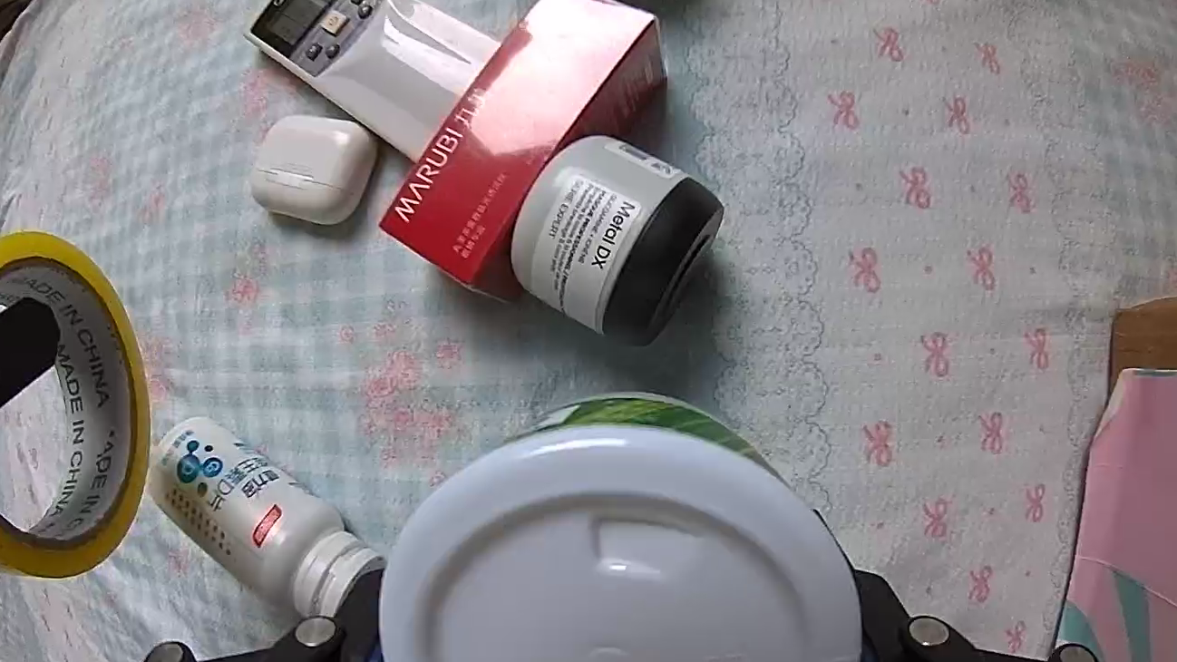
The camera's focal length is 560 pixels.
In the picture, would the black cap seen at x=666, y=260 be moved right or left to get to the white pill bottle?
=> left
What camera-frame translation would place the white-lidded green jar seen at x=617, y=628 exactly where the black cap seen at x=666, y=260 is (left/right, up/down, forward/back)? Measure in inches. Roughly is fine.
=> 1 in to the right; 3 in up; 4 in forward
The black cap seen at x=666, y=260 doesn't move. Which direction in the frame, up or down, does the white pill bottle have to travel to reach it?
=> up
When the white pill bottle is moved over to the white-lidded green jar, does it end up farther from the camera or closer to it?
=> closer
